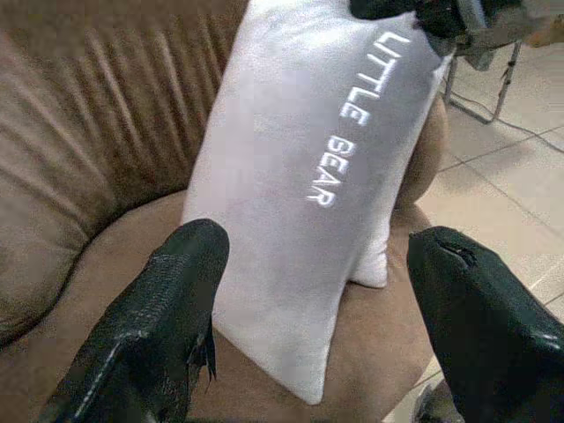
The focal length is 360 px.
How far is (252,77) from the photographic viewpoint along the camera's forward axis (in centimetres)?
37.6

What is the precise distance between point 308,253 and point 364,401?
0.251 metres

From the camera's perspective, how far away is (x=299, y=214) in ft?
1.167

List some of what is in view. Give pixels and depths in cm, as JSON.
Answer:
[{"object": "lettered pillow", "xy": [300, 176], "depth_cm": 34.8}]

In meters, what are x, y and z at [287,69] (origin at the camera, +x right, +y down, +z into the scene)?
(0.000, -0.137, 0.347)

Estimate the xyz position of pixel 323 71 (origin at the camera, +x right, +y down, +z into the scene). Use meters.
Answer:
(0.033, -0.127, 0.326)

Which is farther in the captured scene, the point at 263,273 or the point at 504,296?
the point at 263,273

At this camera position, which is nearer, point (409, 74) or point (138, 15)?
point (409, 74)

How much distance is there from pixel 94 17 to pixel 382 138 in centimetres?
49.6

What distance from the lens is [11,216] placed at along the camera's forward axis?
0.467 meters

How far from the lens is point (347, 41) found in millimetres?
317

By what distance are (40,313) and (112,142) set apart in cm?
28.0

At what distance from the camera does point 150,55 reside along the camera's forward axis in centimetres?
58.6

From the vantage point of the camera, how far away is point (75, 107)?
0.544m

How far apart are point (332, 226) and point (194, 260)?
287 mm

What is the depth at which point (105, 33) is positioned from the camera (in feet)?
1.810

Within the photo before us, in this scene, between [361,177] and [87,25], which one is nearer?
[361,177]

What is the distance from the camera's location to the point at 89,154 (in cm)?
57.5
